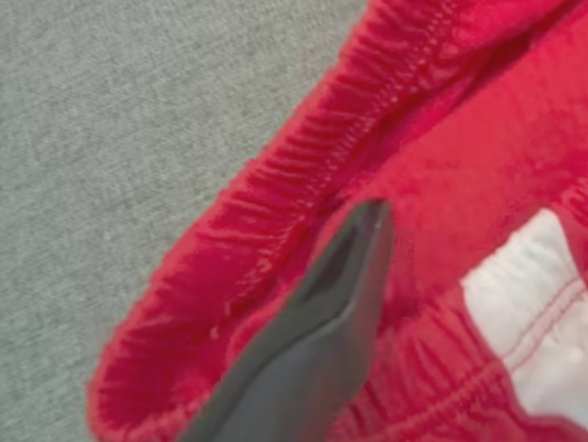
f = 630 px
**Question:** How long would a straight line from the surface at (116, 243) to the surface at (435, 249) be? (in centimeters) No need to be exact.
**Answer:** 8

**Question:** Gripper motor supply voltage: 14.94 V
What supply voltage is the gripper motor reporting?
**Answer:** The gripper motor supply voltage is 14.94 V.

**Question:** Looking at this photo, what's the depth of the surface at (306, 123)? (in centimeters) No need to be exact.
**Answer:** 11

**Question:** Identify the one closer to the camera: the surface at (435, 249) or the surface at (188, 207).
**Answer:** surface at (435, 249)

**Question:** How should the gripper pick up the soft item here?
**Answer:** Pinch a fold gently, then lift slowly.

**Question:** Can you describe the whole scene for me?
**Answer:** A piece of red clothing with gathered, stitched edges and a white patch lies on a grey fabric-like surface. A dark gripper finger reaches in from the bottom, over the cloth.

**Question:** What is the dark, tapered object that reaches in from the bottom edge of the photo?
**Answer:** It looks like a finger of the gripper.

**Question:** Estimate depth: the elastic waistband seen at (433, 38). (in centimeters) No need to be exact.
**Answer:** 11

